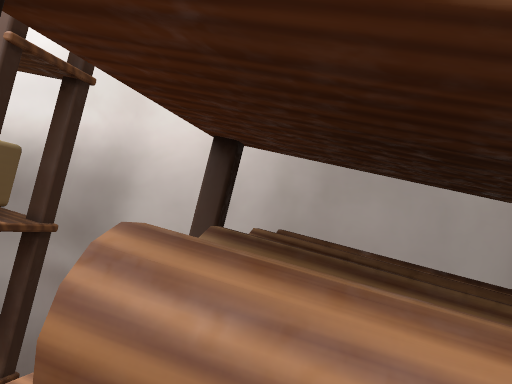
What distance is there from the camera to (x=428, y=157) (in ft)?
2.161

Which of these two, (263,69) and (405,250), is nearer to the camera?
(263,69)

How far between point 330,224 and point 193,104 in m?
0.999

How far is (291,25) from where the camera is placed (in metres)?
0.315

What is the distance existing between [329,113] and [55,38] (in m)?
0.322

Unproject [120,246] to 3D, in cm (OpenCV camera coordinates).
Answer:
(-10.5, 4.2, 35.4)

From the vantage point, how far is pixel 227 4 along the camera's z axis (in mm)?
307

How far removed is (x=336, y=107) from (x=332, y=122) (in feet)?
0.265

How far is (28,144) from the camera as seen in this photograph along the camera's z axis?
194.9 cm

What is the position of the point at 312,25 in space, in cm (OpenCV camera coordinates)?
(3.8, -11.1, 30.7)

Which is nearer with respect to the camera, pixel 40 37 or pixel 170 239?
pixel 170 239

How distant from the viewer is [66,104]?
131.5 cm

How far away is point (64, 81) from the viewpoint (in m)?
1.324

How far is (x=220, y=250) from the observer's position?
365mm

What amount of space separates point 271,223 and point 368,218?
1.118ft

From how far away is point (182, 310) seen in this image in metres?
0.312

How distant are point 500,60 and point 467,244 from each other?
4.380 ft

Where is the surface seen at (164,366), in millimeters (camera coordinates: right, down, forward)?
(-60, 114, 299)

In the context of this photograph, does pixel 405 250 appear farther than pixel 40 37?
No

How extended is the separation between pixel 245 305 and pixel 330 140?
1.485 ft

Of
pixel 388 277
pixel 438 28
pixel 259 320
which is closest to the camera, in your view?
pixel 438 28

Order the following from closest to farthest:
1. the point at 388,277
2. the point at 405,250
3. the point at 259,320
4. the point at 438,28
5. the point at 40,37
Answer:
the point at 438,28, the point at 259,320, the point at 388,277, the point at 405,250, the point at 40,37

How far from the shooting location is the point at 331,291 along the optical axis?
1.084ft
